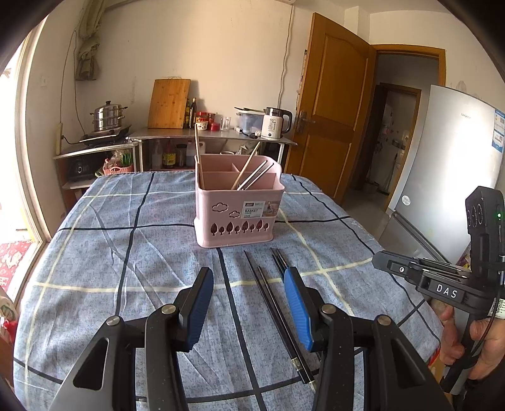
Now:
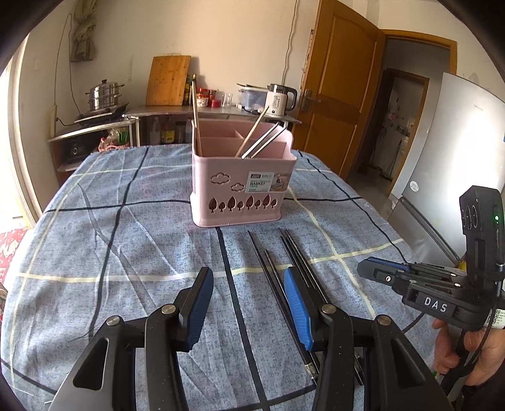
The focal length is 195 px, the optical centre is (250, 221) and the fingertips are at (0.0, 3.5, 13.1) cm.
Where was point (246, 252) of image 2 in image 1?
[242, 268]
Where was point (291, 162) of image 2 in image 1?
[280, 191]
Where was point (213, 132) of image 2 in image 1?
[213, 166]
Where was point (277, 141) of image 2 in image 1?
[269, 172]
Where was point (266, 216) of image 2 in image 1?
[260, 237]
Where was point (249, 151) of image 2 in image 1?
[243, 183]
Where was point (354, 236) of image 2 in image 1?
[340, 252]
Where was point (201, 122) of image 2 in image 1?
[202, 156]
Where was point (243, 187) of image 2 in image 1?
[239, 213]
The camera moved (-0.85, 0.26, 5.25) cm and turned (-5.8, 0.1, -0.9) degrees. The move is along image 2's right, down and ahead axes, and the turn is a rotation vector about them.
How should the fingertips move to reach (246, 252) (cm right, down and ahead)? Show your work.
Match in image 1: (242, 268)
Lens distortion: small
Corrected for the turn = (242, 268) rotated by (5.8, -0.1, 0.9) degrees = (241, 247)
Shift in x = 241 - 246 = -5 px, too small to triangulate
Estimated depth ≈ 25.8 cm
Right of the camera = (x - centre x) × depth / focal length = (246 - 250) × 25.8 / 195 = -0.5 cm
Down from the camera = (y - centre y) × depth / focal length = (252 - 221) × 25.8 / 195 = 4.1 cm
Offset = (right, down, depth) - fingertips = (-0.5, 4.1, 25.8) - (0.0, 3.5, 13.1) = (-0.5, 0.6, 12.7) cm
Between the fingers? no
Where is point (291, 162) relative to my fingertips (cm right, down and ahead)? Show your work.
Match in image 1: (280, 191)
Lens distortion: too large to triangulate
Estimated depth ≈ 26.5 cm
Right of the camera ≈ 5.9 cm
Down from the camera ≈ -8.4 cm
Offset = (right, down, depth) - fingertips = (5.9, -8.4, 26.5) - (0.0, 3.5, 13.1) = (5.9, -11.9, 13.4) cm
Between the fingers? no
